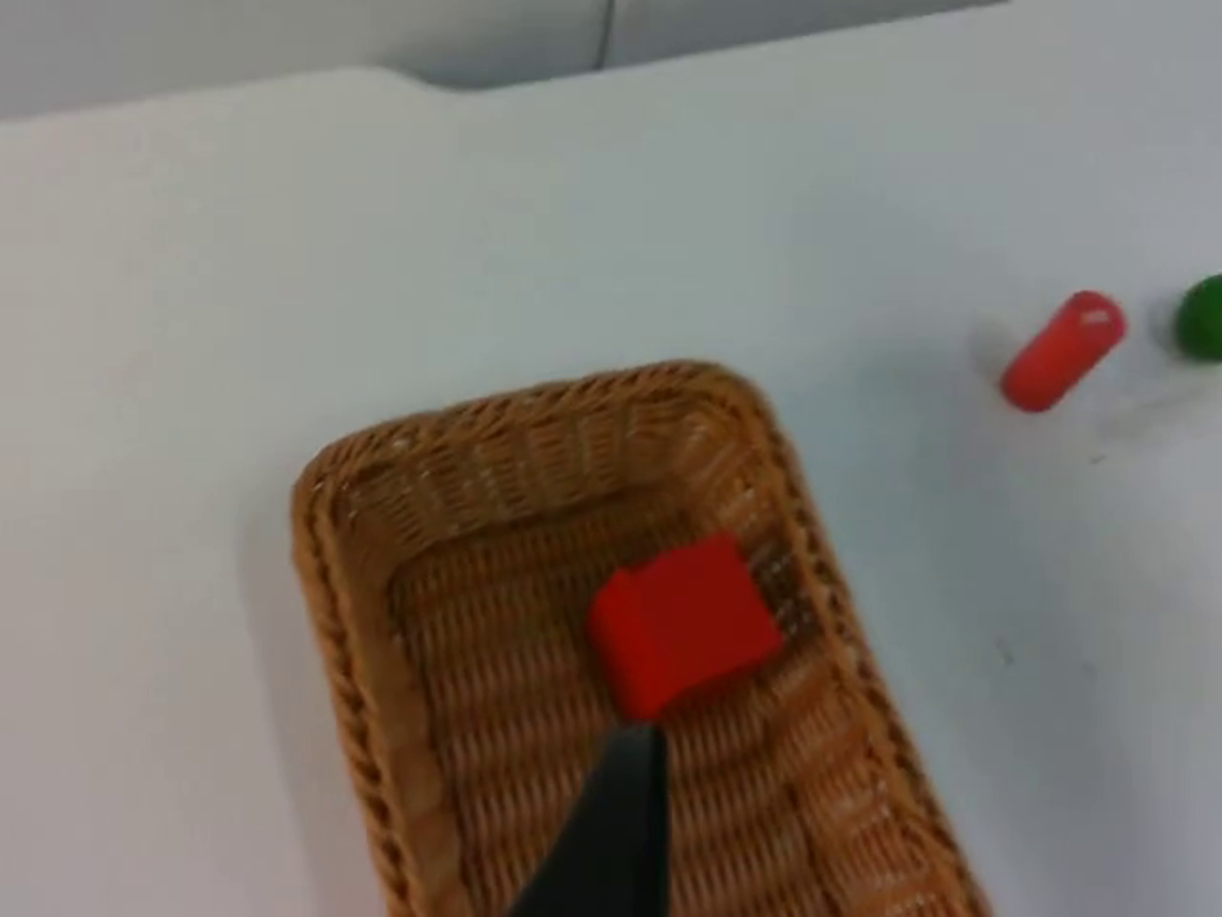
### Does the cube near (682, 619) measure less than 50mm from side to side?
No.

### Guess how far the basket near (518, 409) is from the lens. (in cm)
44.9cm.

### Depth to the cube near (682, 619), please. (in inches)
16.4in.

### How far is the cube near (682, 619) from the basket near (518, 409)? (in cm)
10.3cm.

